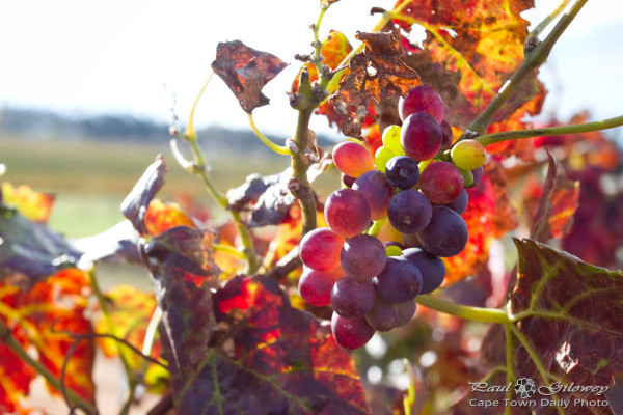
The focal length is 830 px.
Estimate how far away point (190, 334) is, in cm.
37.8
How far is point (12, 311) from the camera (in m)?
0.564
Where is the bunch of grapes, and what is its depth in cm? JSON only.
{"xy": [407, 208], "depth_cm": 30.8}
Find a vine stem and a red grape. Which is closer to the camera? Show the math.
Vine stem: pixel (464, 310), depth ≈ 38.8 cm
Red grape: pixel (347, 212), depth ≈ 30.6 cm
Comparison: 30.6 < 38.8
Answer: red grape
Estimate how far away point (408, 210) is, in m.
0.307
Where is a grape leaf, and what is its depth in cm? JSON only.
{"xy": [372, 80], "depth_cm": 33.8}
